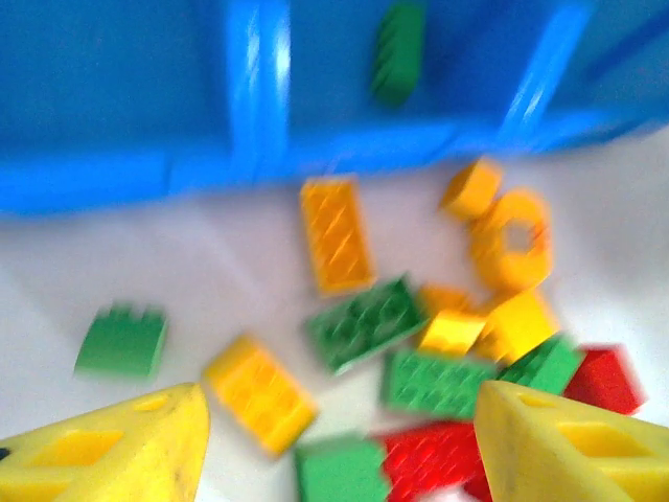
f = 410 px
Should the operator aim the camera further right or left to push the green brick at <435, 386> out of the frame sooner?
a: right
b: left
b
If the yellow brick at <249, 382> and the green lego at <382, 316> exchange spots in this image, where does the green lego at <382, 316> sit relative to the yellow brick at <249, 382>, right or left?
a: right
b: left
b
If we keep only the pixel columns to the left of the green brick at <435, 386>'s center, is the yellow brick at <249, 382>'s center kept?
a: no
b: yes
b
